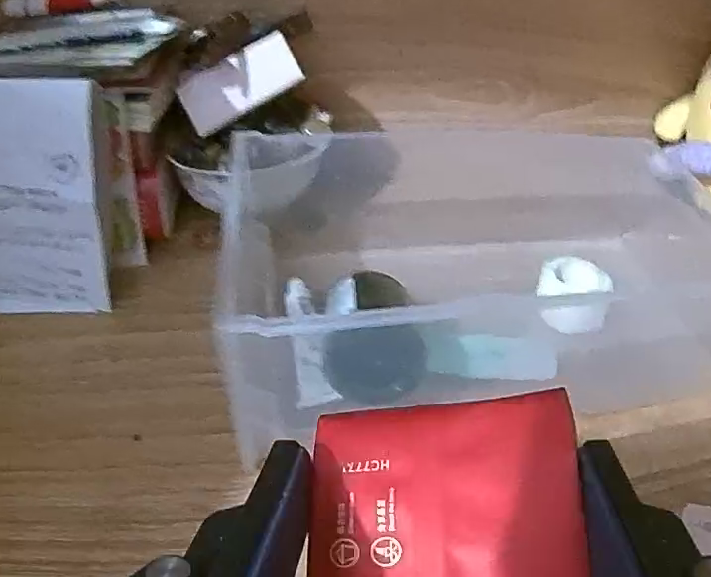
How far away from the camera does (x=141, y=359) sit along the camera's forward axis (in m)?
0.295

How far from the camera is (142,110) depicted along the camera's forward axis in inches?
12.32

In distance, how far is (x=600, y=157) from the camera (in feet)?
1.164

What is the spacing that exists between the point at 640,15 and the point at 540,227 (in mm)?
208

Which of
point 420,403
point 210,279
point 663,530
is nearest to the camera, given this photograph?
point 663,530

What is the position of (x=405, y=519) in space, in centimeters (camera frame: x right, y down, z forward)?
(0.9, 4.4, 11.2)

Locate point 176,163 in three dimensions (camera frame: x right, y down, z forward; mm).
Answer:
(-109, -75, 352)

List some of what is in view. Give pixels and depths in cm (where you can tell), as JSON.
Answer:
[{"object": "white box", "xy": [17, 196], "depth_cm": 28.2}, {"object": "clear plastic bin", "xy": [701, 295]}, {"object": "small white roll", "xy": [572, 282]}]

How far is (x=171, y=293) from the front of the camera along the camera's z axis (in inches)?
13.34

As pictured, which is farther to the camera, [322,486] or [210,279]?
[210,279]

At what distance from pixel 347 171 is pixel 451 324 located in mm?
156

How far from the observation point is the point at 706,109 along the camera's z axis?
38.6 centimetres

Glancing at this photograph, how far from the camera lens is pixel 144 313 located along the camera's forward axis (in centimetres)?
32.3

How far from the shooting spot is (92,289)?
1.037 ft

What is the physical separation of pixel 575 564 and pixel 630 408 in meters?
0.194

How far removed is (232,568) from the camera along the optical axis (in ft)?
0.262

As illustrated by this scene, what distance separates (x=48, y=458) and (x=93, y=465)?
24 mm

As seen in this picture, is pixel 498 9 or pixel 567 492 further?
pixel 498 9
